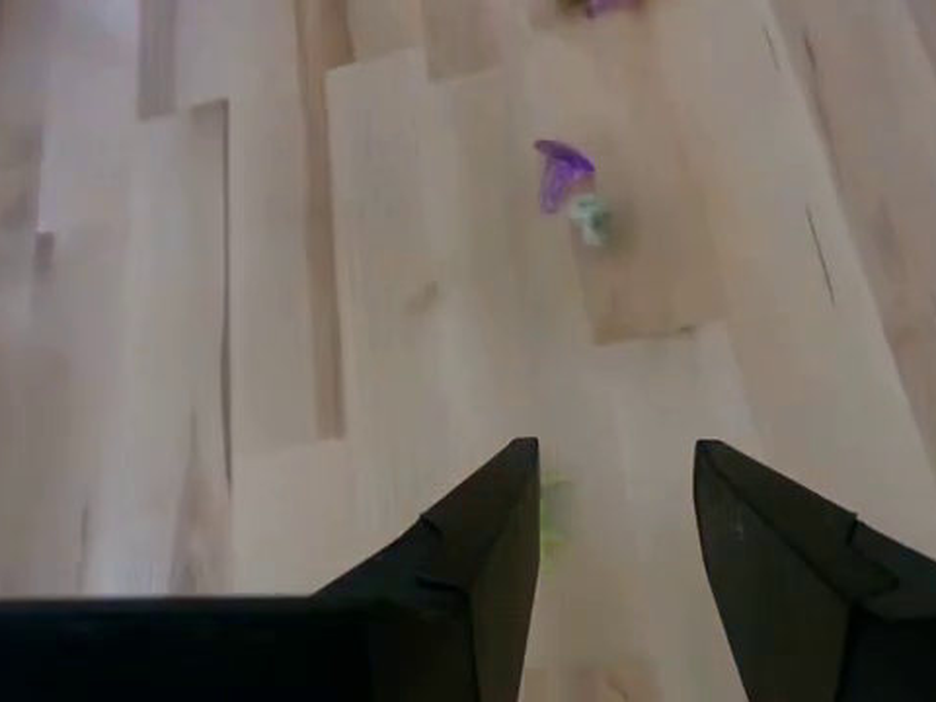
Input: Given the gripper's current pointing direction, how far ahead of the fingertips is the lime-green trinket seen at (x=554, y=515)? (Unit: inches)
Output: About 2.7 inches.
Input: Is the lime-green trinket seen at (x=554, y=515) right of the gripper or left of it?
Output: Left, no doubt.
